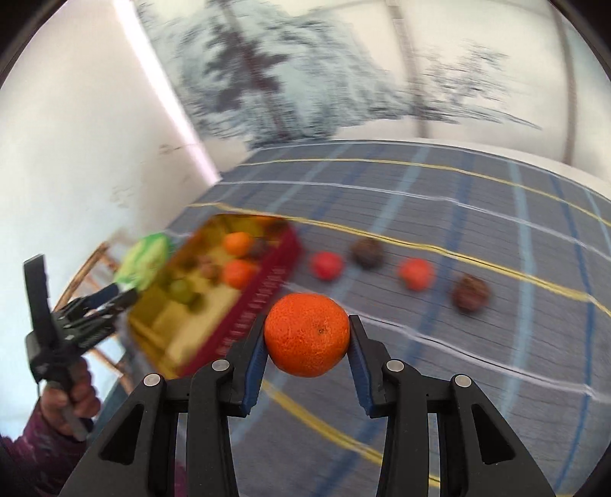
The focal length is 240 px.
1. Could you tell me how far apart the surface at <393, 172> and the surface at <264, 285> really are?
~31.4 centimetres.
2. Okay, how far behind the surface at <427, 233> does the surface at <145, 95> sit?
~46.3 centimetres.
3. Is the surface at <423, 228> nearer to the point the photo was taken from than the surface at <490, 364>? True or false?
False.
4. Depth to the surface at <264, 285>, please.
~26.0 centimetres.
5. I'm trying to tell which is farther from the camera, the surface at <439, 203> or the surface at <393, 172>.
The surface at <393, 172>.
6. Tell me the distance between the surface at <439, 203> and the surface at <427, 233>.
~7.4 centimetres.
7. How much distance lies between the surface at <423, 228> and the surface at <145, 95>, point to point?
~128.2 centimetres.
